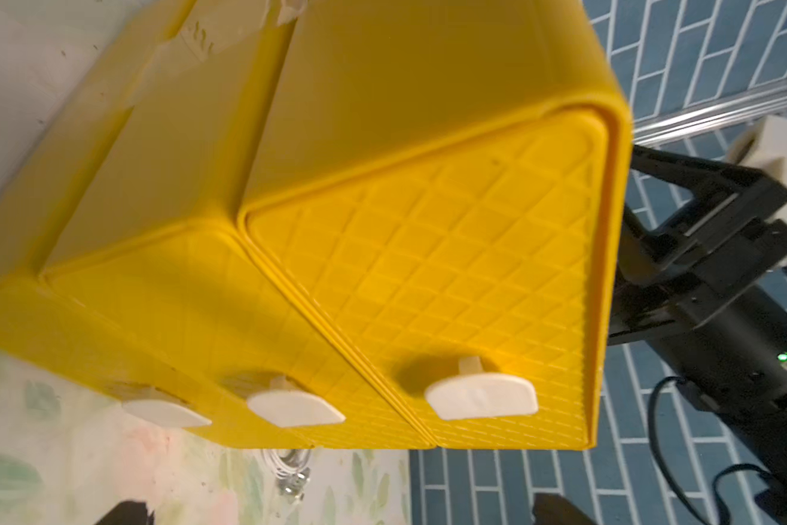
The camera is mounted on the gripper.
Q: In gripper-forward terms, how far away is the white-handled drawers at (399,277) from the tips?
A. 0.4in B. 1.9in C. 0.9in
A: C
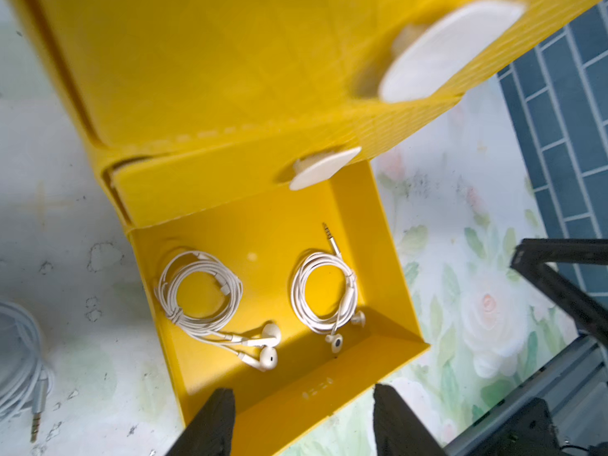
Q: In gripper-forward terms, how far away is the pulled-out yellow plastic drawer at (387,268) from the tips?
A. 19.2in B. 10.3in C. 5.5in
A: C
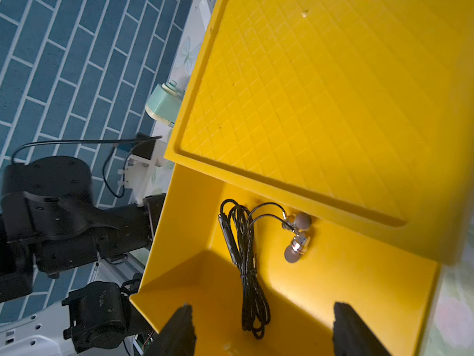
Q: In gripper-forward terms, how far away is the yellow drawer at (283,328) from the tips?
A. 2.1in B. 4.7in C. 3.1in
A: A
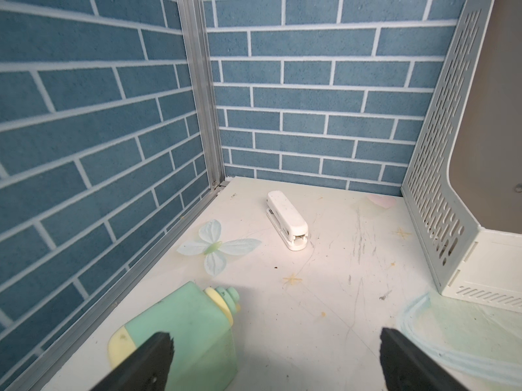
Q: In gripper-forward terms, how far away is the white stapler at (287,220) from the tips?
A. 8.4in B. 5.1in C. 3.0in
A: A
